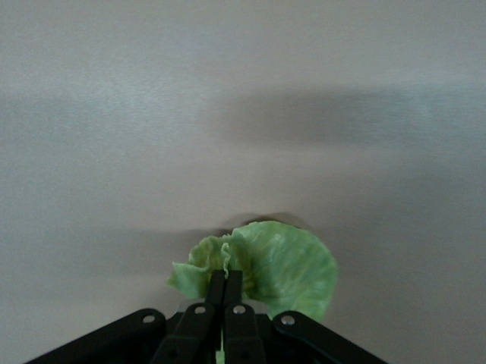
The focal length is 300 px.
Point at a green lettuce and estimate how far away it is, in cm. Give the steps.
Position in the image: (287, 265)
Edge pixels: (191, 249), (334, 284)
Span in the image = √((334 − 191)² + (284 − 249)²) = 147 px
Real span ≈ 9.1 cm
Depth = focal length × real span ÷ span in the image = 300 × 9.1 ÷ 147 = 18.6 cm
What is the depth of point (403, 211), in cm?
19.0
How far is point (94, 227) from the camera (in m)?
0.195
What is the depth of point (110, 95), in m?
0.175
